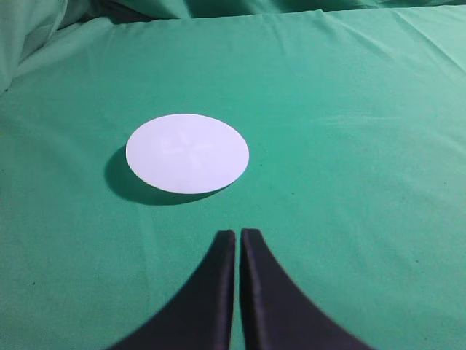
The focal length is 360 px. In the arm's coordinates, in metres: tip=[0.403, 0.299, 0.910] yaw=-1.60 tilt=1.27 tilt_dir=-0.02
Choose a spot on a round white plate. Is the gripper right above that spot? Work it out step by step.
Round white plate: at (187, 153)
Going straight down, the gripper lands: below the image
Error right in the image ≈ -0.051 m
Error up in the image ≈ 0.200 m
Image right, in the arm's axes = (cos(yaw), sin(yaw)) = (cos(-1.60), sin(-1.60)) = (-0.029, -1.000)
Image up, in the arm's axes = (-sin(yaw), cos(yaw)) = (1.000, -0.029)
Move = error right * image right + error up * image up = -0.051 * (-0.029, -1.000) + 0.200 * (1.000, -0.029) = (0.201, 0.045) m
New position = tip + move = (0.403, 0.299) + (0.201, 0.045) = (0.604, 0.344) m
Length of the move = sqrt(0.201^2 + 0.045^2) = 0.206 m
Lined up (within 0.02 m)? 0.206 >= 0.02, so no
